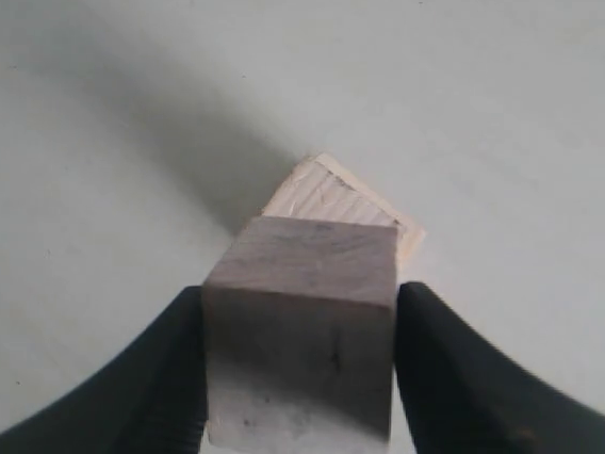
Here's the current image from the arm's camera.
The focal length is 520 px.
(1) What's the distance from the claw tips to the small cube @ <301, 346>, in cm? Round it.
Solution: I estimate 2 cm.
